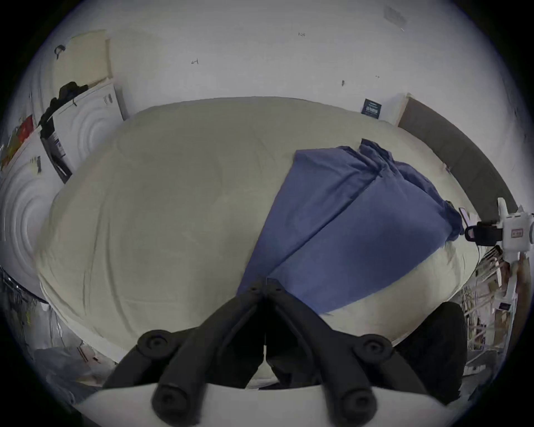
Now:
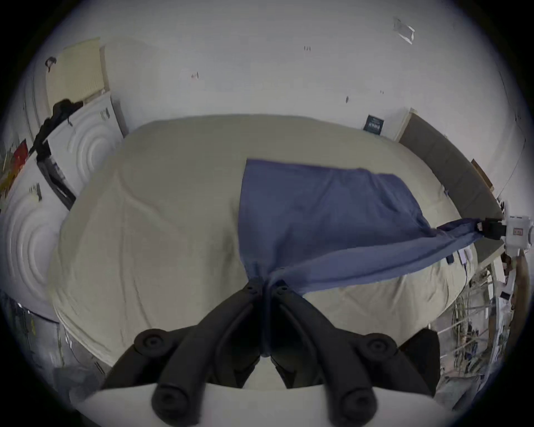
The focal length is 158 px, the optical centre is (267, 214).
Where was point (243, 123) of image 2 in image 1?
[240, 102]
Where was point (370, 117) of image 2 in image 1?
[367, 101]
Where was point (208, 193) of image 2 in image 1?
[198, 145]
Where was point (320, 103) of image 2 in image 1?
[316, 87]
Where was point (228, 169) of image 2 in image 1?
[221, 129]
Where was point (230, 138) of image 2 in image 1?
[226, 110]
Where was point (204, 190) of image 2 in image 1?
[194, 143]
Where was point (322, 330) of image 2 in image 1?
on the gripper
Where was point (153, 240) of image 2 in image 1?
[136, 186]
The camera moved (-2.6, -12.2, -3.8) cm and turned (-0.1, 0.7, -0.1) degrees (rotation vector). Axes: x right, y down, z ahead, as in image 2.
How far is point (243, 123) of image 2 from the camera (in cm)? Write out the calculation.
Same point in image 1: (240, 102)
Lens distortion: too large to triangulate
Depth ≈ 73.6 cm
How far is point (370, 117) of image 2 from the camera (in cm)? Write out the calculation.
Same point in image 1: (367, 101)
Lens distortion: too large to triangulate
Depth ≈ 88.3 cm
